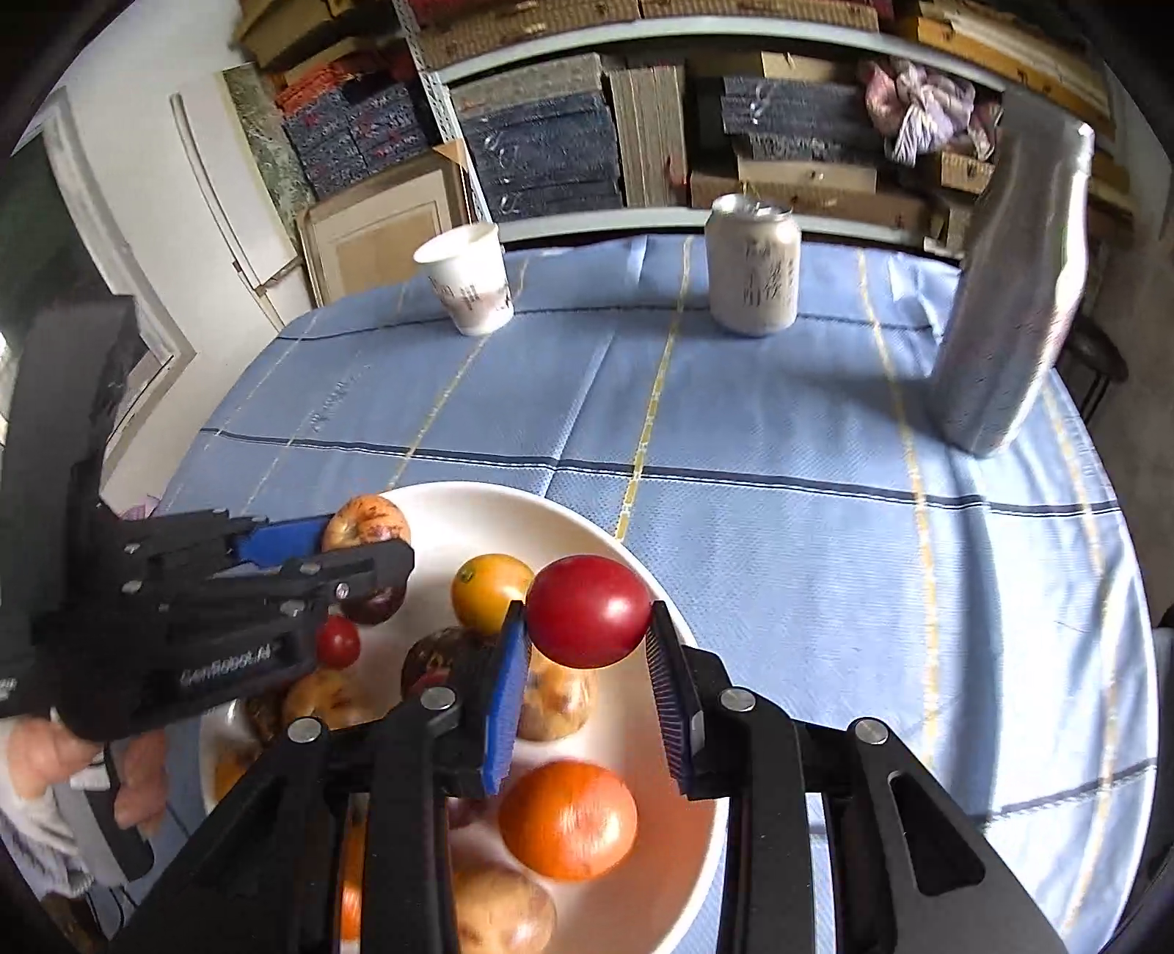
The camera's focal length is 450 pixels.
If the robot picked up the red tomato seen at (x=588, y=610), which way would it have to carry it in the image to reach the plate seen at (x=658, y=866), down or up?
A: down B: up
A
Suppose the fingers open to 20 millimeters. Is the red tomato seen at (x=588, y=610) too wide to slip between them?
A: No B: Yes
B
